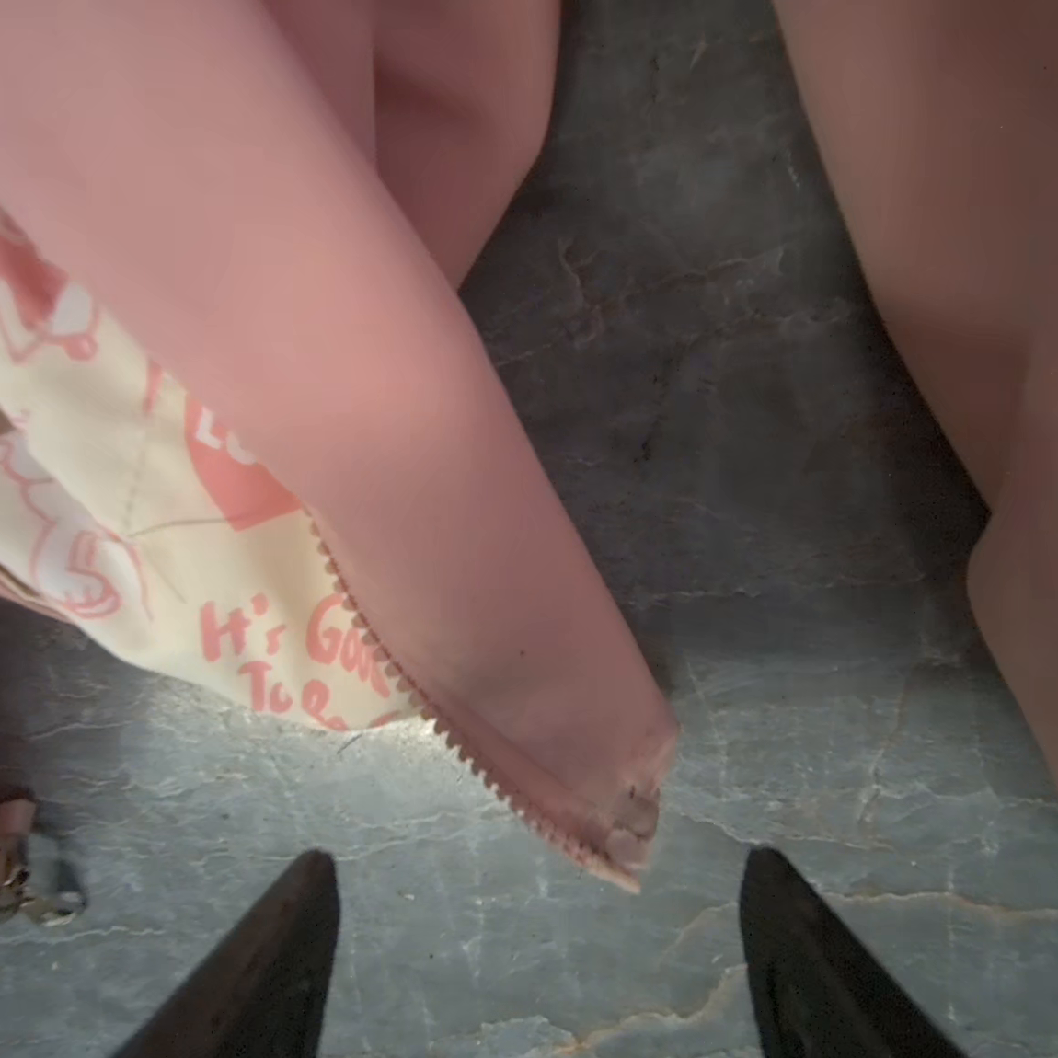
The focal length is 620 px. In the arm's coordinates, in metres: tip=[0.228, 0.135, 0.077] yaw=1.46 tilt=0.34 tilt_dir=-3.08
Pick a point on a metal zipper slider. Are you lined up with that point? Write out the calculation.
Metal zipper slider: pixel (24, 894)
Where the gripper would land: (546, 706)
Offset right in the picture ≈ -0.136 m
Offset up in the picture ≈ -0.046 m
Picture right, in the arm's axes = (cos(yaw), sin(yaw)) = (cos(1.46), sin(1.46)) = (0.111, 0.994)
Picture up, in the arm's axes = (-sin(yaw), cos(yaw)) = (-0.994, 0.111)
Move = offset right * picture right + offset up * picture up = -0.136 * (0.111, 0.994) + (-0.046) * (-0.994, 0.111) = (0.031, -0.140) m
New position = tip + move = (0.228, 0.135) + (0.031, -0.140) = (0.259, -0.005) m
Distance to move = sqrt(0.031^2 + (-0.140)^2) = 0.143 m
Lined up (within 0.02 m)? 0.143 >= 0.02, so no
